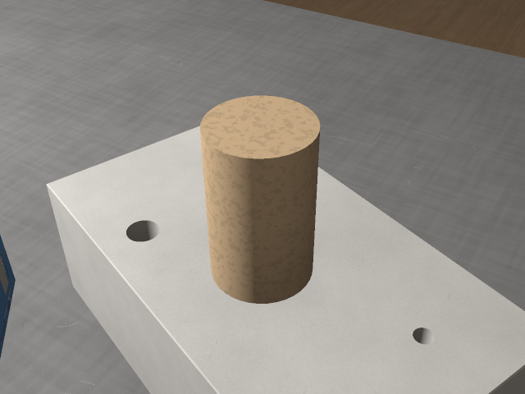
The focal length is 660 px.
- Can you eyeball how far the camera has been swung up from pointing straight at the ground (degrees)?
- 52°
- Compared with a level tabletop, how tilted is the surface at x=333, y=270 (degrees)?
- 0°
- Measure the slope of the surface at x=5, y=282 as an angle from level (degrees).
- 90°
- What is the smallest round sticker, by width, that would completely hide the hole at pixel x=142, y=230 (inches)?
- 0.5 inches
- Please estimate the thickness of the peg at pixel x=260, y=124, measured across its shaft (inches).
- 1.5 inches
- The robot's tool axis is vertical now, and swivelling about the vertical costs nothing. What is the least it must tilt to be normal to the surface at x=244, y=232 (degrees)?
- 90°
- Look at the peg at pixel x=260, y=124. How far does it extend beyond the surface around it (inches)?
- 2.4 inches
